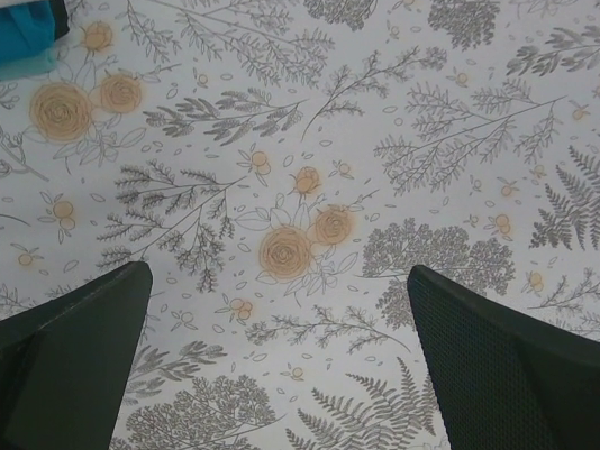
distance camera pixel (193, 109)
About 30.3 cm.
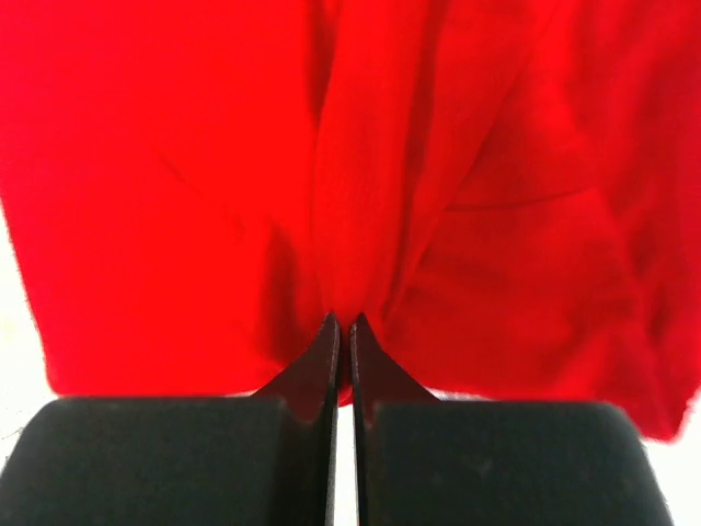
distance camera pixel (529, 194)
About 13.9 cm.
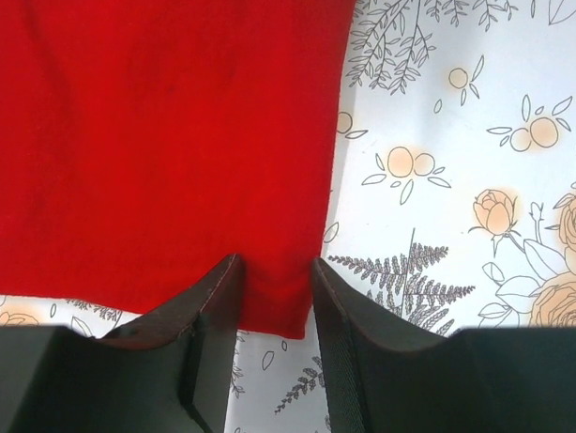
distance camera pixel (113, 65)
About 14.9 cm.
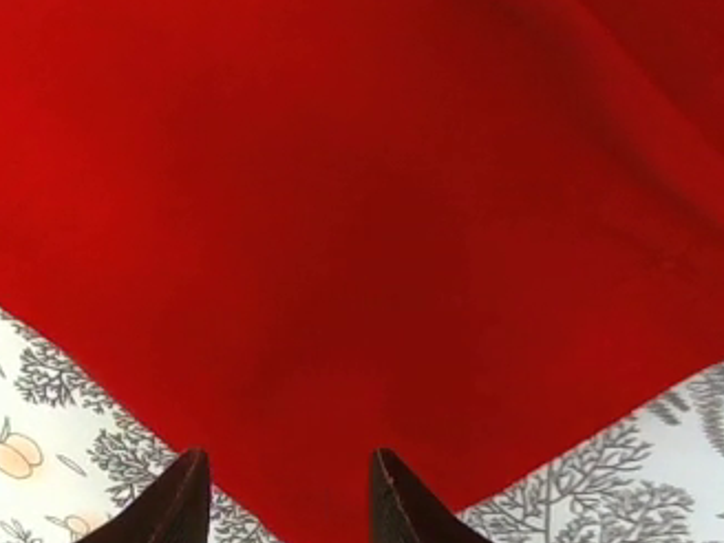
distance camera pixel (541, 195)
About 13.9 cm.
